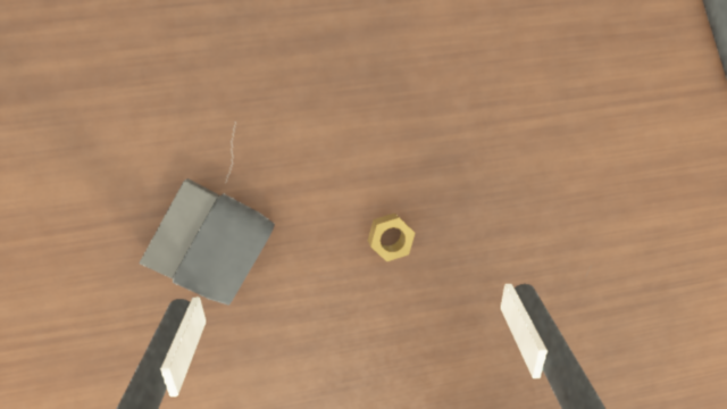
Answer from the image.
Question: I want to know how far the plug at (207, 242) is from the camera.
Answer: 4.9 in

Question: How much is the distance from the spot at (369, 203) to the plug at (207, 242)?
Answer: 2.0 in

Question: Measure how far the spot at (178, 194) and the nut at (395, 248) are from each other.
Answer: 2.7 in

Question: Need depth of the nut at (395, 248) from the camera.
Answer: 5.6 in

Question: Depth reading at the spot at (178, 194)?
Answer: 4.9 in

